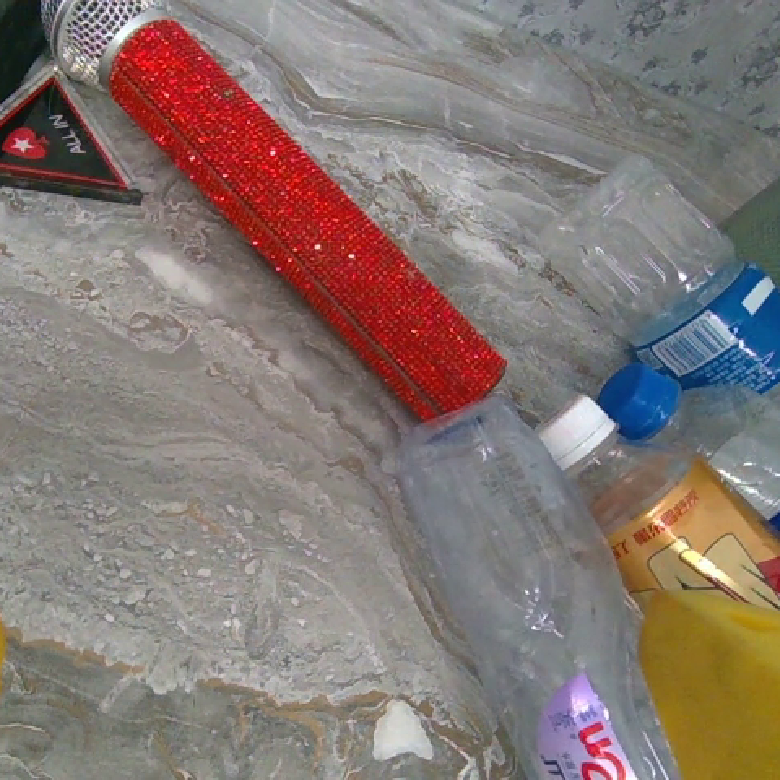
what correction lines the end effector up with the triangle tag? horizontal and vertical 10.5 cm to the left / 5.3 cm up
which direction should the robot hand go, and how much, to face the purple label near 580,748 straight on 7.6 cm to the right / 9.9 cm down
Which direction and how far sideways to align the fingertips with the red glittery stick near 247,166? 2.6 cm to the left
how far ahead of the gripper tips is the purple label near 580,748 along its axis roughly 5.1 cm
in the cam frame, jaws up or down toward the red glittery stick up
